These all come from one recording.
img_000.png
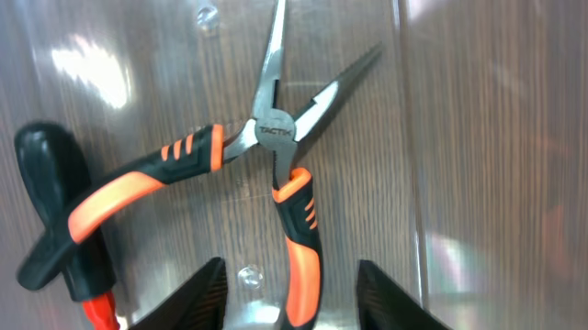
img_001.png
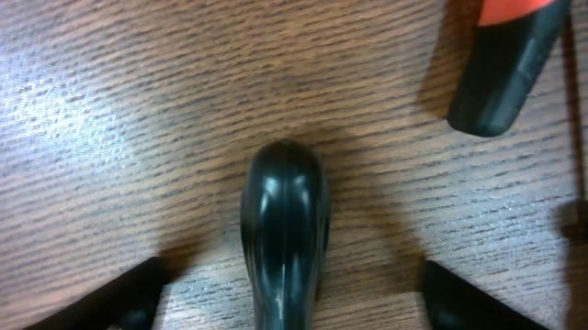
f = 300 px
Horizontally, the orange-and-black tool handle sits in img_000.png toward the left.
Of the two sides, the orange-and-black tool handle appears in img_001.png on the right.
